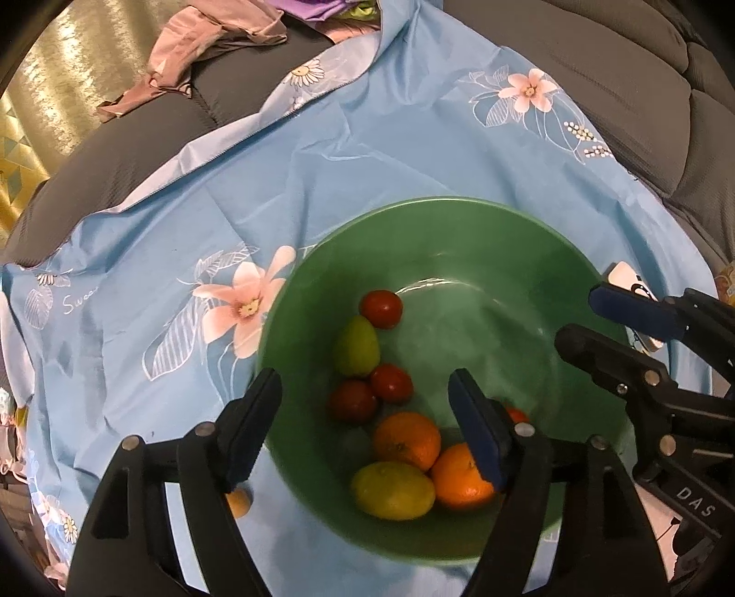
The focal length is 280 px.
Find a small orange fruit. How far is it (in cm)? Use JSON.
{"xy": [240, 503], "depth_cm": 14.3}
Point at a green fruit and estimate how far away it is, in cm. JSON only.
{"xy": [357, 346], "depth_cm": 18.1}
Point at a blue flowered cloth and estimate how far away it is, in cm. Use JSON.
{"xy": [345, 151], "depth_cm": 33.7}
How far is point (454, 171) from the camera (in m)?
0.304
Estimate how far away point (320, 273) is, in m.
0.169
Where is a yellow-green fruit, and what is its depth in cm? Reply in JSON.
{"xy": [392, 491], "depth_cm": 10.8}
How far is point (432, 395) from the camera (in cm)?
18.3
